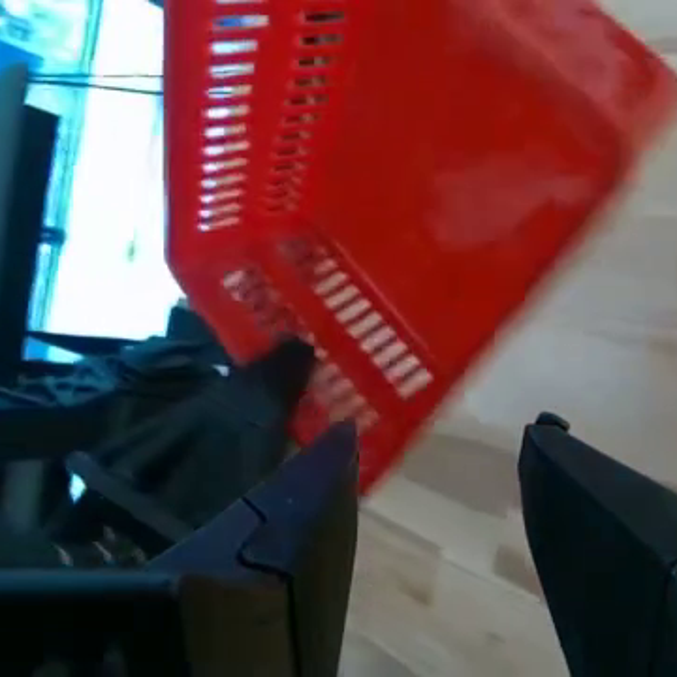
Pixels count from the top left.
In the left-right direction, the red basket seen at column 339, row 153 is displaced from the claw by 27 millimetres to the left.
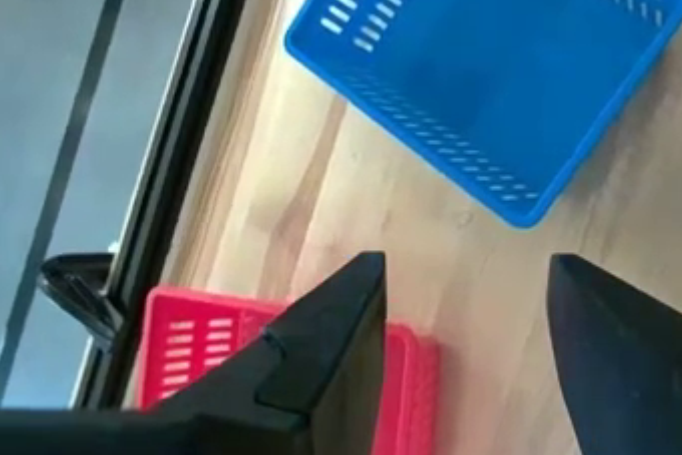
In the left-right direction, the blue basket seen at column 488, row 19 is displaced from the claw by 23 millimetres to the right.
